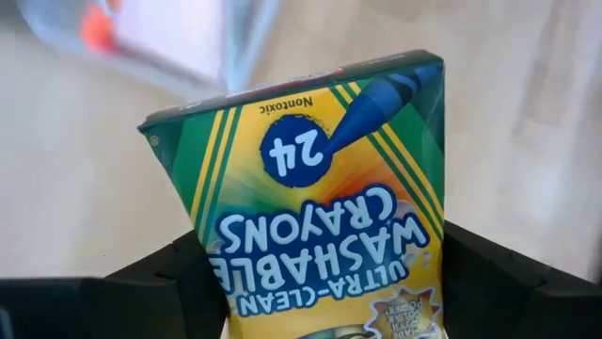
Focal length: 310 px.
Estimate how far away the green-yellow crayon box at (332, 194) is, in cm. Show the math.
Actual size ≈ 6.6 cm
Edge pixels: (179, 194), (443, 194)
Size in the image = 443 − 179 = 264 px
Distance from the camera = focal length × actual size / size in the image = 310 × 6.6 / 264 = 7.8 cm
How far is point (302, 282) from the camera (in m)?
0.076
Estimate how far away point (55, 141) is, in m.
0.211
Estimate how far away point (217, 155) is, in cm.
7.2
